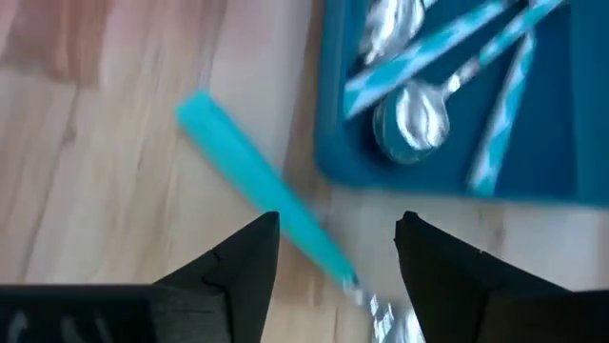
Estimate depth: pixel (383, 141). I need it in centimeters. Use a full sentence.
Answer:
From the viewpoint of this photo, pixel (383, 141) is 14.9 centimeters away.
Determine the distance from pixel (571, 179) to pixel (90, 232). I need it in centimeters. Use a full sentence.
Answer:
The distance of pixel (571, 179) from pixel (90, 232) is about 25.6 centimeters.
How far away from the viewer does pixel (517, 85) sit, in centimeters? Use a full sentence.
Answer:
Pixel (517, 85) appears at a camera distance of 17.6 centimeters.
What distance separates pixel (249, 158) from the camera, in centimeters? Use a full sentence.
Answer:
Along the camera's viewing axis, pixel (249, 158) is 13.6 centimeters out.
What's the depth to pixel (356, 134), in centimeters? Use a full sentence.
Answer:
The range from the camera to pixel (356, 134) is 15.5 centimeters.
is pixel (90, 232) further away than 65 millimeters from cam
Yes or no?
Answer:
Yes.
